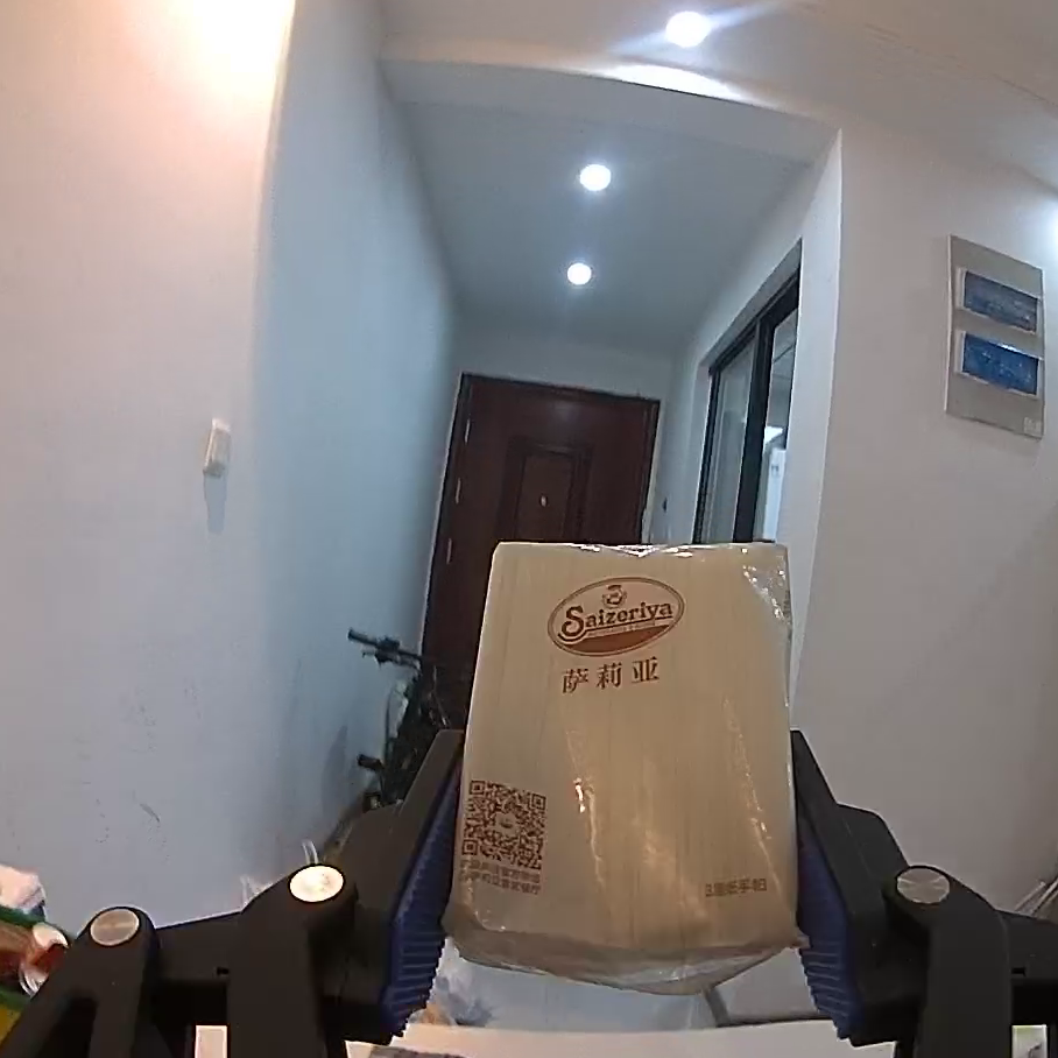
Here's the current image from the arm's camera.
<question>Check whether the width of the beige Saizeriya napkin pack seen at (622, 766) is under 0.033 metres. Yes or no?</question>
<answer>no</answer>
